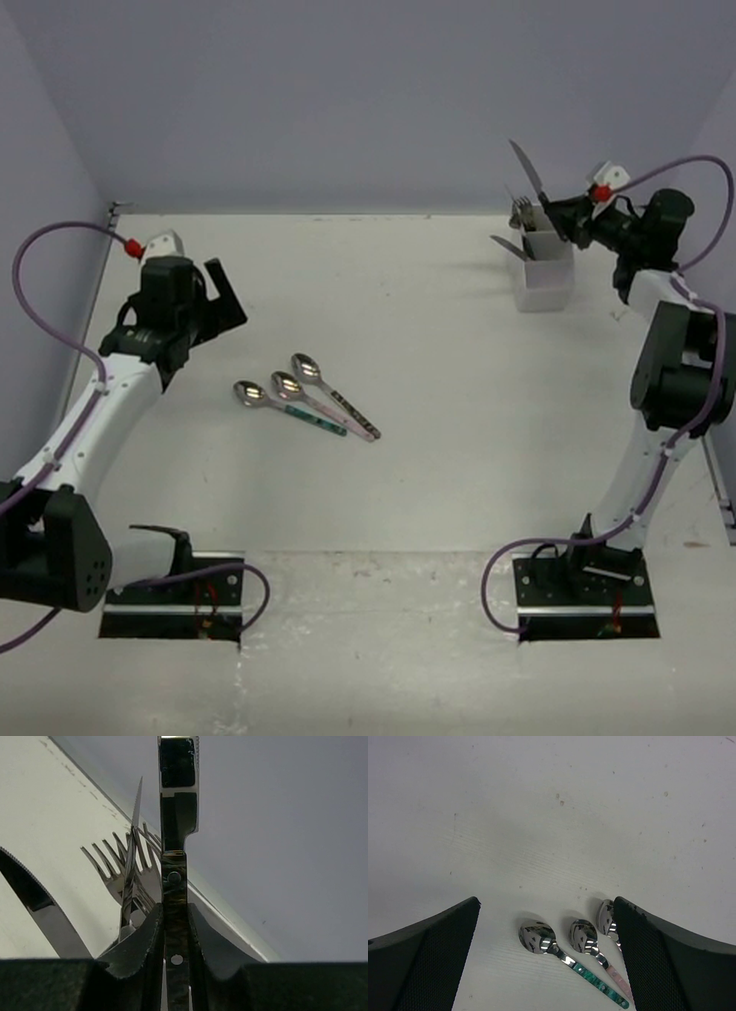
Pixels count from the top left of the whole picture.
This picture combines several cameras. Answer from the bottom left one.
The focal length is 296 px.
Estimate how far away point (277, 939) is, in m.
0.388
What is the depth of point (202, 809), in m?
0.383
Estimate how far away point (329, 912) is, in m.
0.320
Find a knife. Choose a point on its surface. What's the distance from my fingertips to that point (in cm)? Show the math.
Where the fingertips would meet: pixel (176, 903), depth ≈ 14.9 cm
Knife: pixel (23, 888), depth ≈ 16.8 cm
Ahead = object depth − fingertip depth = 16.8 − 14.9 = 1.9 cm
Right of the fingertips ≈ -8.8 cm
Down from the fingertips ≈ -0.6 cm
Total distance = √(ahead² + right² + down²) = √(1.9² + (-8.8)² + (-0.6)²) = 9.0 cm
